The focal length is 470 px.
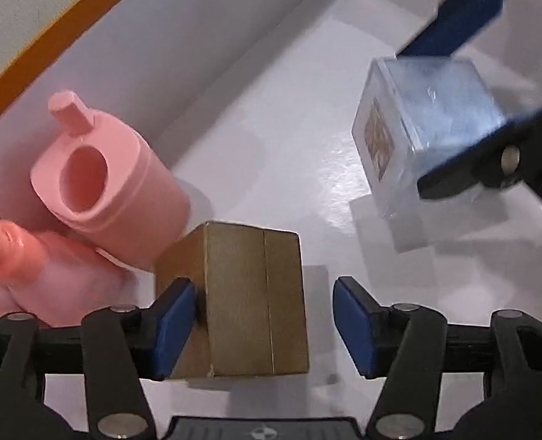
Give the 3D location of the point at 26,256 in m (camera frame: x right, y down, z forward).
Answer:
(-0.106, 0.017, 0.184)

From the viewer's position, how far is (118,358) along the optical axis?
0.08 meters

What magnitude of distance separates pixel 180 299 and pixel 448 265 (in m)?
0.16

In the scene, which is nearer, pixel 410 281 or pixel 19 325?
pixel 19 325

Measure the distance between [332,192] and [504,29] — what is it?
150mm

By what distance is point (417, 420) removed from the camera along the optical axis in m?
0.07

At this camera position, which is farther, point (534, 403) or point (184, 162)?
point (184, 162)

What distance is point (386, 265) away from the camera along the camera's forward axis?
0.789ft

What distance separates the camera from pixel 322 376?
0.22m

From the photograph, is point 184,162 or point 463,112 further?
point 184,162

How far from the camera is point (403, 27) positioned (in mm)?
290

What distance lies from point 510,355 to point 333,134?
20.7cm

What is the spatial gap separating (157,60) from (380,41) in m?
0.15

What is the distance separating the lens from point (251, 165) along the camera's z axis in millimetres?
271

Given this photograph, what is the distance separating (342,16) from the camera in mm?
301

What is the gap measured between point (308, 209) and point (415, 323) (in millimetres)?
163

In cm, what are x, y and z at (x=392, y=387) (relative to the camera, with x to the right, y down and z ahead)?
(2.0, 2.8, 7.3)

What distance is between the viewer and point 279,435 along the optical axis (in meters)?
0.06

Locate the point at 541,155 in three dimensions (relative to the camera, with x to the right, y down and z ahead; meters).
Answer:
(0.098, -0.021, 0.148)

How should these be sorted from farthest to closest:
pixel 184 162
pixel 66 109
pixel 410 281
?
pixel 184 162 > pixel 410 281 > pixel 66 109

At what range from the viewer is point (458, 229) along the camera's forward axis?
0.790 ft

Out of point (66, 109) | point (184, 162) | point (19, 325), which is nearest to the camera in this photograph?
point (19, 325)

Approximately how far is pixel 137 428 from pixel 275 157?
0.22 metres
